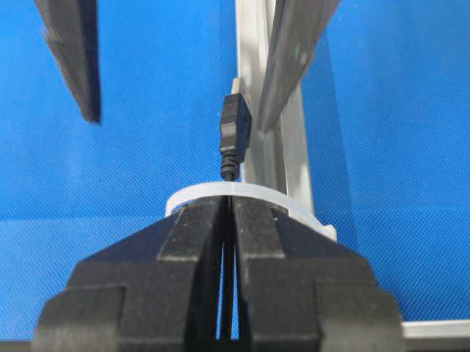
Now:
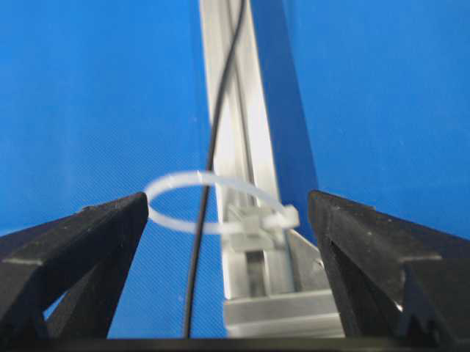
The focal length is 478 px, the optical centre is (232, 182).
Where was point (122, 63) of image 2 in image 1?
[139, 44]
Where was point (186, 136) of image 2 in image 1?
[206, 130]
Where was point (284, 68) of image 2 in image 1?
[319, 63]
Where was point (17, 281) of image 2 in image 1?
on the gripper
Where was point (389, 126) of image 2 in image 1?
[433, 137]
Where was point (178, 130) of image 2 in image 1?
[198, 124]
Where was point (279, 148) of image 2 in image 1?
[310, 152]
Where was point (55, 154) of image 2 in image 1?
[60, 140]
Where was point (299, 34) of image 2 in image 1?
[337, 26]
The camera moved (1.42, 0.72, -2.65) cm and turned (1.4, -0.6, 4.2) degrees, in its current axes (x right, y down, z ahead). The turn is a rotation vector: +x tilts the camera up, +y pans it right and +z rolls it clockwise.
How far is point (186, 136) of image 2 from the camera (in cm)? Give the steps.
Same point in image 1: (206, 130)
Lens distortion: small
Corrected for the turn = (206, 130) rotated by (-1.4, 0.6, -4.2) degrees = (208, 144)
Disparity in x = 208 − 186 = 22 px
Pixels from centre = 208 − 232 = -24 px
Depth = (focal length × move right − pixels from centre × move ahead) ÷ disparity = (478 × 1.42 − (-24) × (-2.65)) ÷ 22 = (678.76 − 63.6) ÷ 22 = 615.16 ÷ 22 = 28.0 cm
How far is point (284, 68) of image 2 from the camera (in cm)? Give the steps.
Same point in image 1: (319, 63)
Lens distortion: small
Corrected for the turn = (319, 63) rotated by (-1.4, 0.6, -4.2) degrees = (315, 69)
Disparity in x = 315 − 284 = 31 px
Pixels from centre = 315 − 232 = 83 px
Depth = (focal length × move right − pixels from centre × move ahead) ÷ disparity = (478 × 1.42 − 83 × (-2.65)) ÷ 31 = (678.76 − (-219.95)) ÷ 31 = 898.71 ÷ 31 = 29.0 cm
